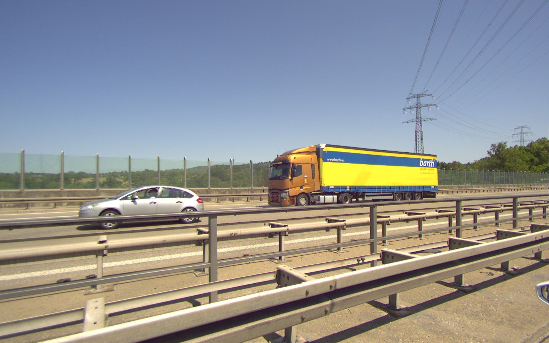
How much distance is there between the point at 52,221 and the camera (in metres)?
10.9

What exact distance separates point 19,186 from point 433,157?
1248 inches

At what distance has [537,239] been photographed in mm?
4274

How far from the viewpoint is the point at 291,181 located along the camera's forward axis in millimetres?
19808

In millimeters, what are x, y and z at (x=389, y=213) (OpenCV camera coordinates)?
(2778, 935, 6904)

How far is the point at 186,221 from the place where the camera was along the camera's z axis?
10.7 meters

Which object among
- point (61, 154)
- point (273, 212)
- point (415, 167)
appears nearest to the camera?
point (273, 212)

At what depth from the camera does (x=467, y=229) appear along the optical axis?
7.63 meters

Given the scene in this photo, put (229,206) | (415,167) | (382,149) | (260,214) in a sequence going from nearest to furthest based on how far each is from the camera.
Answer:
(229,206)
(260,214)
(382,149)
(415,167)

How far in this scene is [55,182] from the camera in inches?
734

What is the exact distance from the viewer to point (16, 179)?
17.7 m

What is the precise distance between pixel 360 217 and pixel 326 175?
1295cm

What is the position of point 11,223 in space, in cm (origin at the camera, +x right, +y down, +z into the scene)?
(-990, 179, 1053)

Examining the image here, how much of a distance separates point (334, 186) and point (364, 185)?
2.89 m

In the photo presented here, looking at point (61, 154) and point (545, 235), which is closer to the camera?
point (545, 235)

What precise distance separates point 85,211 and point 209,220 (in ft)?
29.9

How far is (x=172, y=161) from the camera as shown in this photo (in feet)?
73.7

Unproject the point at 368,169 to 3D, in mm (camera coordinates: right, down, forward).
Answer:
(6926, -282, 21300)

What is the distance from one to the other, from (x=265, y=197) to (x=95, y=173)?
534 inches

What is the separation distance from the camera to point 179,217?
10.5m

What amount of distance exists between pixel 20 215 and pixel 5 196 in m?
5.70

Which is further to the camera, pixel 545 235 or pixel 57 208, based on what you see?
pixel 57 208

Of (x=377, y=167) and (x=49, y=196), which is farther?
(x=377, y=167)
